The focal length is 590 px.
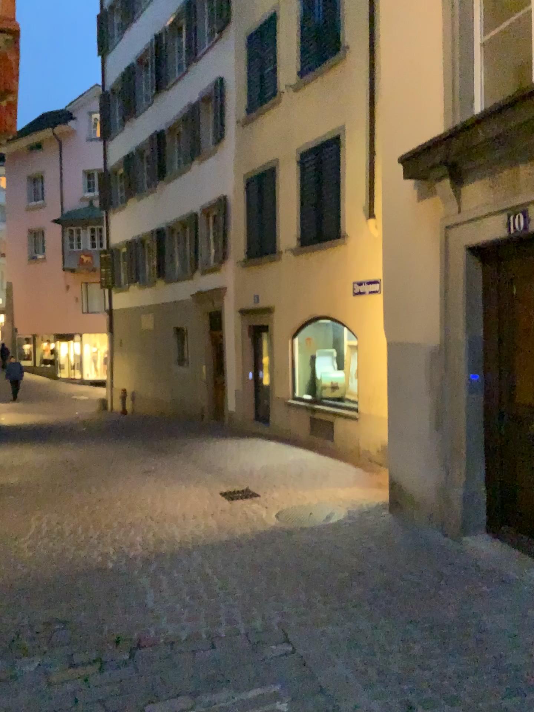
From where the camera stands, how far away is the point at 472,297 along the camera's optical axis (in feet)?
15.3

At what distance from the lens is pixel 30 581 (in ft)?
13.4

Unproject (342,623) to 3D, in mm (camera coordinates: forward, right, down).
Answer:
(3309, 426, 1534)

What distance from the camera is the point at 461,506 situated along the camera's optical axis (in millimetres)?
4812

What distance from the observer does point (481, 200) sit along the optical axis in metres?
4.41

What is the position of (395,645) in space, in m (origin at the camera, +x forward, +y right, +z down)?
(3.03, 0.66, 1.52)

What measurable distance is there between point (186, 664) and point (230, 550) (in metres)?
1.69

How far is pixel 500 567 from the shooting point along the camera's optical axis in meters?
4.07

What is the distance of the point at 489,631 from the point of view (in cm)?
313

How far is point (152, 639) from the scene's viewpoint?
319cm

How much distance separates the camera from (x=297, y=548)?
182 inches

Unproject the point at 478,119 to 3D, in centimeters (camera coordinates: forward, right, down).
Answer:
(404, 145, -156)

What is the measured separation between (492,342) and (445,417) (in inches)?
28.7

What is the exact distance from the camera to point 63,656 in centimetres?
305
